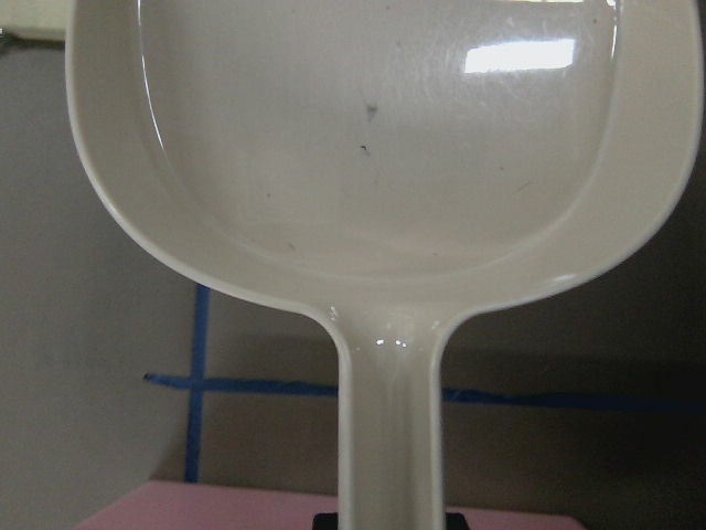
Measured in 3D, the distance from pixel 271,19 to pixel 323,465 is 0.277 m.
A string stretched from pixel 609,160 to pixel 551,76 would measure 0.041 m.
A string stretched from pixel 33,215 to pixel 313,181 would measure 0.277 m.
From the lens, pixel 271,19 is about 0.204 m away.
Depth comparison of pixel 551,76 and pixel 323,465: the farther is pixel 323,465.
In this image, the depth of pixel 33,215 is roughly 0.374 m.
